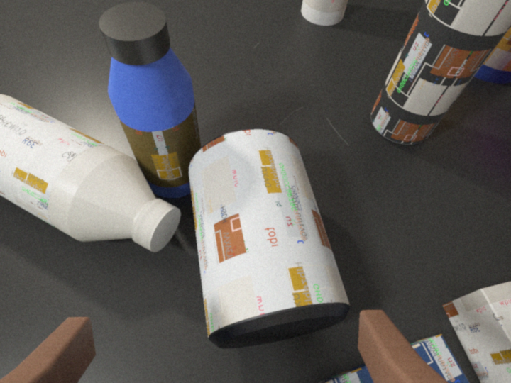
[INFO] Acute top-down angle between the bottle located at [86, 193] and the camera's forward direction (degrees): 67 degrees
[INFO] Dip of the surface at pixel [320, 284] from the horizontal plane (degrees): 28 degrees
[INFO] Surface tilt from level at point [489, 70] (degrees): 90 degrees
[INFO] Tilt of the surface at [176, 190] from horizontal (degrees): 90 degrees
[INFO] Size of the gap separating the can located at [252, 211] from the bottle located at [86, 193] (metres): 0.01 m
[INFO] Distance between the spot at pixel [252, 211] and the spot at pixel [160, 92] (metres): 0.08 m
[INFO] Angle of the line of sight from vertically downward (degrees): 31 degrees
